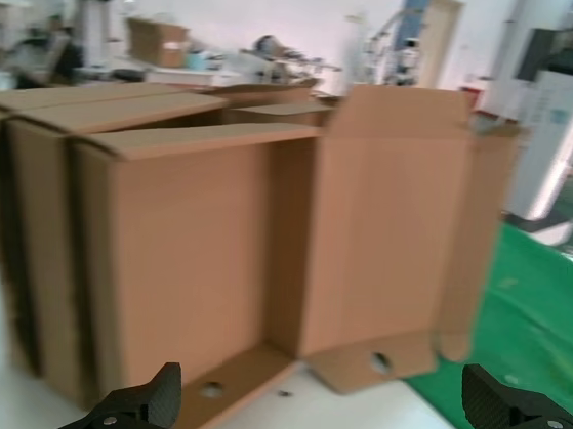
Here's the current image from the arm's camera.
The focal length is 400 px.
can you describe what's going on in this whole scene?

several brown cardboard boxes stand on a white surface, and the front one is open with its lid flap swung out to the right. a green surface is visible on the right, and two dark gripper fingers poke in at the bottom. behind it all is a cluttered room with white walls and assorted equipment.

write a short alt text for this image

an open cardboard box standing on its side next to other boxes, seen from a gripper camera in a cluttered room.

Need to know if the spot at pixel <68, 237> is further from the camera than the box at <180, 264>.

No

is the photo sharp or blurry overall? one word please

blurry

